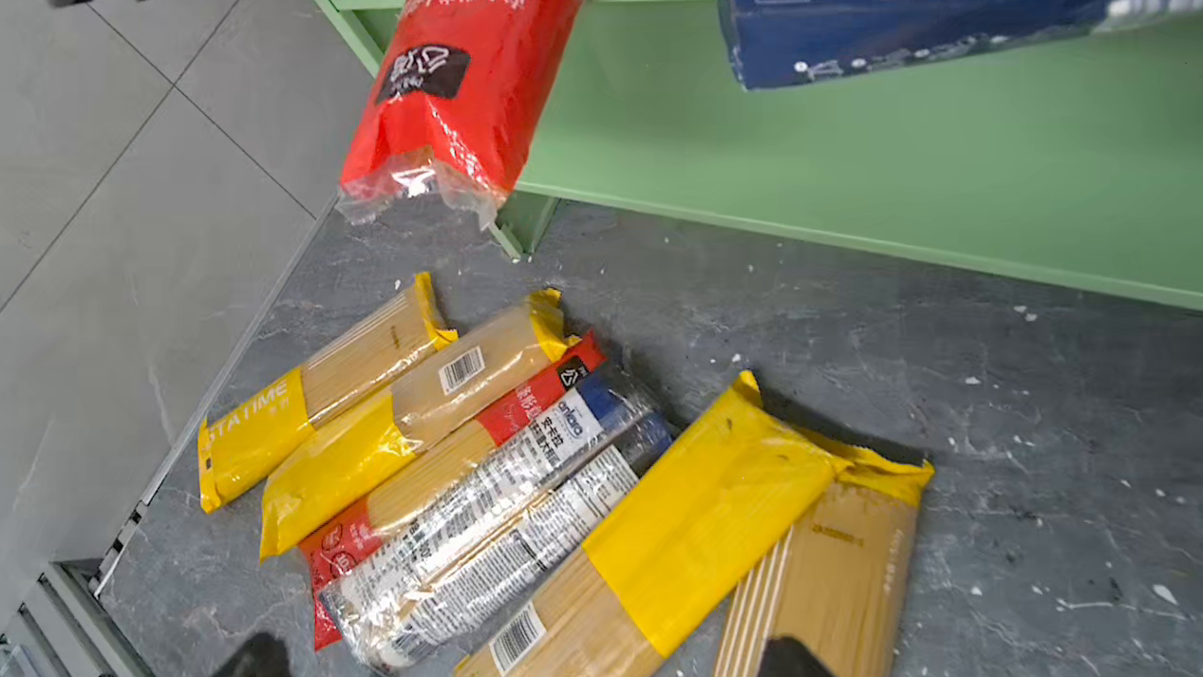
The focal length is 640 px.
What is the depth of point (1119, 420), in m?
0.347
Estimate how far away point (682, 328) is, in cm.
48.2
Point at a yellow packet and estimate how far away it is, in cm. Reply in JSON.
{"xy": [370, 442], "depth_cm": 50.7}
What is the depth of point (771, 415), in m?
0.426
